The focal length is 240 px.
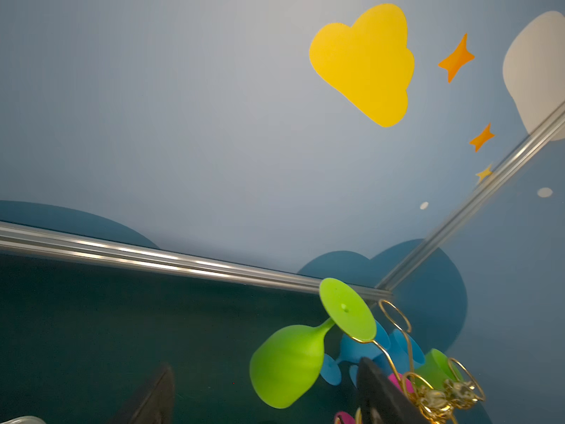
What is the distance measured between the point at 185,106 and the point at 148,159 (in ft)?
0.335

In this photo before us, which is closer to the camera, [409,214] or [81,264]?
[81,264]

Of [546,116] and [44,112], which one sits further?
[546,116]

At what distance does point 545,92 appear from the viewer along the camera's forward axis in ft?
2.081

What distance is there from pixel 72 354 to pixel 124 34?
422 mm

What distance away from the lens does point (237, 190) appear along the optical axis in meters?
0.476

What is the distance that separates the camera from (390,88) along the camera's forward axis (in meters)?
0.478

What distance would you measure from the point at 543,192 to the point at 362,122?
57.1 centimetres

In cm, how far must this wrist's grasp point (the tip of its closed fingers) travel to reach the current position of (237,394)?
42.1

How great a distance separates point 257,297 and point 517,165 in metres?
0.796

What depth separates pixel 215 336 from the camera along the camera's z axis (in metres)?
0.472

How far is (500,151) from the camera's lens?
0.711 metres

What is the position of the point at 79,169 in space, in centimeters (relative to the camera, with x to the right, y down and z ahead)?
(-31.7, -6.1, 35.1)

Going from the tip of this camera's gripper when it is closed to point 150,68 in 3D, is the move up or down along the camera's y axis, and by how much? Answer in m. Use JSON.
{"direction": "up", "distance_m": 0.238}

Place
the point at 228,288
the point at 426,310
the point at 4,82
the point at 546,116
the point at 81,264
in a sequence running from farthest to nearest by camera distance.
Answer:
the point at 426,310 > the point at 546,116 > the point at 228,288 > the point at 81,264 > the point at 4,82

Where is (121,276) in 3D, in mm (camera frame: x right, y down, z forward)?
(-331, 123, 451)

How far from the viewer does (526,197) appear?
0.712 m

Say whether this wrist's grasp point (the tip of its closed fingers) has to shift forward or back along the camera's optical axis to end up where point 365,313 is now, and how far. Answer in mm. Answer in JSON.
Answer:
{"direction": "forward", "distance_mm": 182}

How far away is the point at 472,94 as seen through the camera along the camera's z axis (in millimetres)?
558

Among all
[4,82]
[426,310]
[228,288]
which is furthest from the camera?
[426,310]

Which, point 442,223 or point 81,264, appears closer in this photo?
point 81,264

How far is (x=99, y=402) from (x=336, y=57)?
0.599 m

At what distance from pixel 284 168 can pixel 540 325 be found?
73.7 centimetres

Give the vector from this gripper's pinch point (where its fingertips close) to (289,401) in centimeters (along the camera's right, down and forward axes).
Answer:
(1.7, 16.8, 19.9)

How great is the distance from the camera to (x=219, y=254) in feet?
1.830

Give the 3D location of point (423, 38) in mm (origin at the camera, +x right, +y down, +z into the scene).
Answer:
(231, -266, 448)

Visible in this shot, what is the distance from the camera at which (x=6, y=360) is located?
0.898 feet
